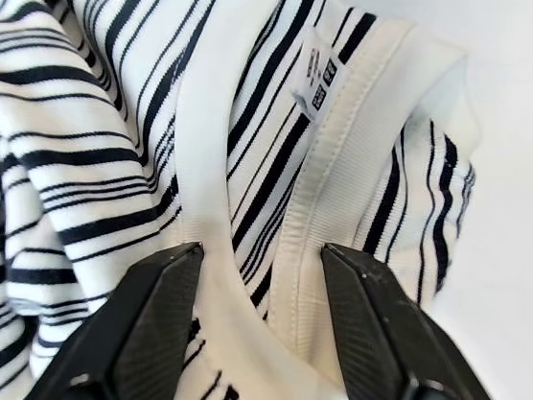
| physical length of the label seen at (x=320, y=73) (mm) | 26 |
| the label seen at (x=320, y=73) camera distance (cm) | 10.3 |
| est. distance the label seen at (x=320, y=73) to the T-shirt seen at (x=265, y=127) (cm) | 2.7 |
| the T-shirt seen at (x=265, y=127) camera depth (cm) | 10.9 |
